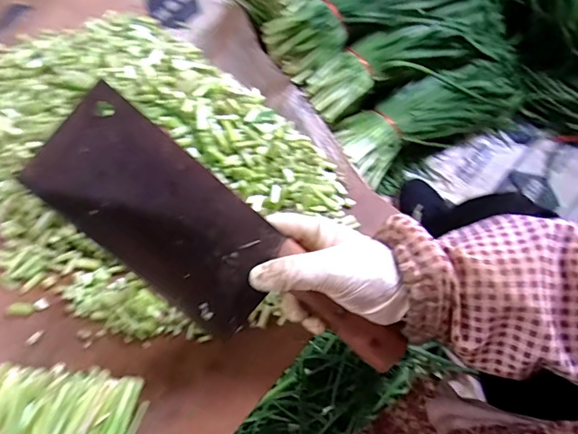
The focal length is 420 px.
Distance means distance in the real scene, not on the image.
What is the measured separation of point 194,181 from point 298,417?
0.531m

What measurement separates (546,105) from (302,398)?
2.644 feet

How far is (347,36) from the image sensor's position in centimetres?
74.0

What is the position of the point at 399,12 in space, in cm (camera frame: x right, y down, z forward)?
(19.5, -36.1, 74.0)

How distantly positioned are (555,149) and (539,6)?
311 millimetres

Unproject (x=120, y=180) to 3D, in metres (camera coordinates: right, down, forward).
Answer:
(-0.115, -0.025, 0.285)

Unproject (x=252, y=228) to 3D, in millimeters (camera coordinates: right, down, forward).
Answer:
(-26, 8, 298)

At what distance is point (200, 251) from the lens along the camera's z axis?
29.8cm

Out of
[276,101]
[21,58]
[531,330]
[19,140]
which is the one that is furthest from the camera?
[276,101]

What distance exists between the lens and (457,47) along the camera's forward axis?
2.619 ft

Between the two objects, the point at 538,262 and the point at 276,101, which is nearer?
the point at 538,262

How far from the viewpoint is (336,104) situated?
73.7 centimetres

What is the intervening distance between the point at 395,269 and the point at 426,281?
0.070ft

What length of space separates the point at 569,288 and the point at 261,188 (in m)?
0.253

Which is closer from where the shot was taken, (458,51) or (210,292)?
(210,292)

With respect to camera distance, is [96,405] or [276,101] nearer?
[96,405]

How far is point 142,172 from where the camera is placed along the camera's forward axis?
286 millimetres

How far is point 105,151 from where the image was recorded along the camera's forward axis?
28.2 cm

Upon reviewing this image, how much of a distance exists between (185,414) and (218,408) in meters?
0.028

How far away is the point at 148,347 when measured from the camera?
369 mm

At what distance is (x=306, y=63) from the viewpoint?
72.6cm

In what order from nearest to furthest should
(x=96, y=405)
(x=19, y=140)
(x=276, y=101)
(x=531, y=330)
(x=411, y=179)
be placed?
(x=531, y=330) → (x=96, y=405) → (x=19, y=140) → (x=276, y=101) → (x=411, y=179)

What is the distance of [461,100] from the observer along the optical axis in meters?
0.830
